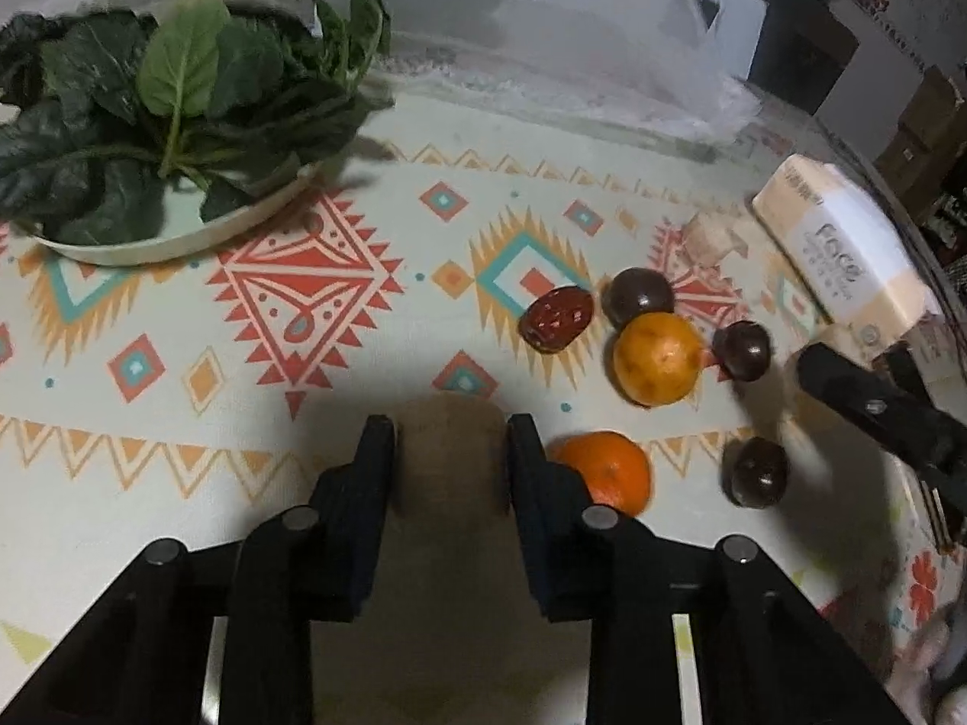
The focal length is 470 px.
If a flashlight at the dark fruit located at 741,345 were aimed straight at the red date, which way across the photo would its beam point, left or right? Left
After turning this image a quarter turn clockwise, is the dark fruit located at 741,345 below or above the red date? Below
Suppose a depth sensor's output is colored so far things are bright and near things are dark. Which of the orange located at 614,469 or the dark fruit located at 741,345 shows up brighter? The dark fruit
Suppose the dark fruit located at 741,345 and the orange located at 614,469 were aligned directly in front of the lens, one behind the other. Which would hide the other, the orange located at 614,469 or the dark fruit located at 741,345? The orange
